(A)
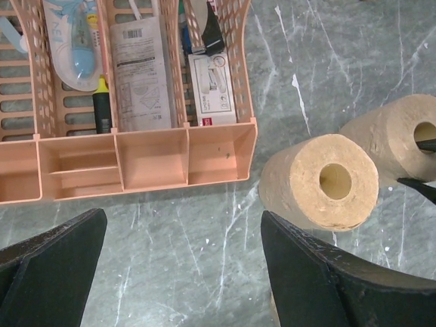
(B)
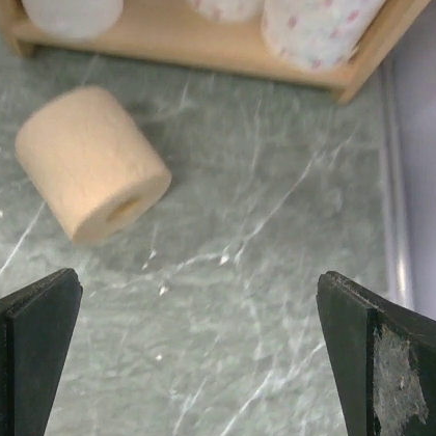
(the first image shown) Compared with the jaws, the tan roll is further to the right in the image.
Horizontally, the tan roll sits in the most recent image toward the left.
